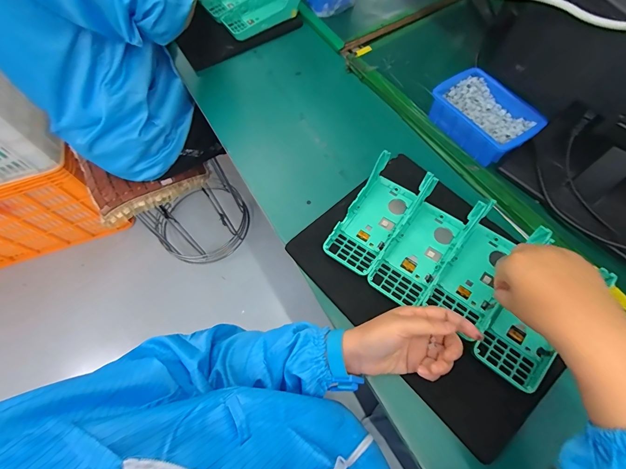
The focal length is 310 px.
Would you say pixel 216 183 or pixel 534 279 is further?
pixel 216 183

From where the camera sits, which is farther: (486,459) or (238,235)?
(238,235)

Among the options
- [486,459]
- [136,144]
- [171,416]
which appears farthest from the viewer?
[136,144]

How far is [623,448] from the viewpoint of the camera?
0.21m

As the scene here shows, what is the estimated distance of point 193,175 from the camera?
0.83 metres

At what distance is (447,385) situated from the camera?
362mm

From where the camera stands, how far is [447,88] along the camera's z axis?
1.621 feet

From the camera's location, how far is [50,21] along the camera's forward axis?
1.499ft

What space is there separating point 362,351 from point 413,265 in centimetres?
14.6

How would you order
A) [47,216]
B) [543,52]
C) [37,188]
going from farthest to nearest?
[47,216], [37,188], [543,52]

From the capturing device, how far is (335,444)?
0.33 metres

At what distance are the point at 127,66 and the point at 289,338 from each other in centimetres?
56.0

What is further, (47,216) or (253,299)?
(253,299)

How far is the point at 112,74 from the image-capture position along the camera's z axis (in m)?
0.55

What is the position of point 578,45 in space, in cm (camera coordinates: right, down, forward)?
(31.7, -22.6, 37.2)

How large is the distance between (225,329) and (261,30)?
0.60m

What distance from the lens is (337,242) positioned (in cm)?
44.9

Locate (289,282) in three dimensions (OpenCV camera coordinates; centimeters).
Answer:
(-10.9, 21.7, 142.1)

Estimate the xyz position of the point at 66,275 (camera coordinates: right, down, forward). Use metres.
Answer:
(-1.005, 0.166, 1.272)

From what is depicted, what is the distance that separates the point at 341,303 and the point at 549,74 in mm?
410

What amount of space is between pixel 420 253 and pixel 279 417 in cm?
26.8

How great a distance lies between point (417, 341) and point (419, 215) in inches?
7.15

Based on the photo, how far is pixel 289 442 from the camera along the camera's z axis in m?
0.29
